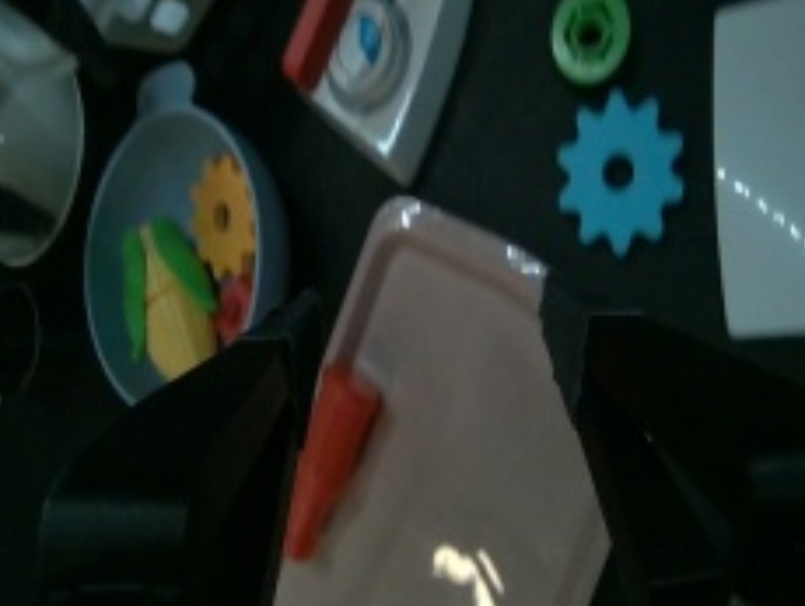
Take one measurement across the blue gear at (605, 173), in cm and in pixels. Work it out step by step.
Actual size: about 4.2 cm
Edges: (568, 173), (673, 173)
Size in the image = 673 - 568 = 105 px
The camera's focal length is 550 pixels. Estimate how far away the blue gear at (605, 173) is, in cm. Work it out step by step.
Depth = focal length * actual size / size in the image = 550 * 4.2 / 105 = 22.0 cm
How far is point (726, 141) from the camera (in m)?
0.219
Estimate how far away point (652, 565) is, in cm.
10.2
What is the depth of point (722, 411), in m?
0.081
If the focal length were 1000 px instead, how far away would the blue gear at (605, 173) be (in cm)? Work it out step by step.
Depth = focal length * actual size / size in the image = 1000 * 4.2 / 105 = 40.0 cm
